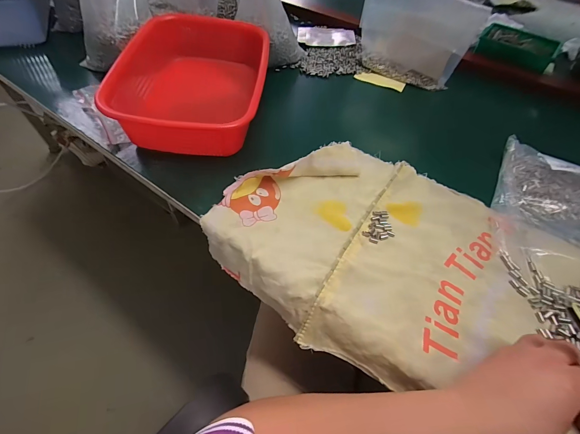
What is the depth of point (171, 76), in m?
0.433
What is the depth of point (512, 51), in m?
0.626
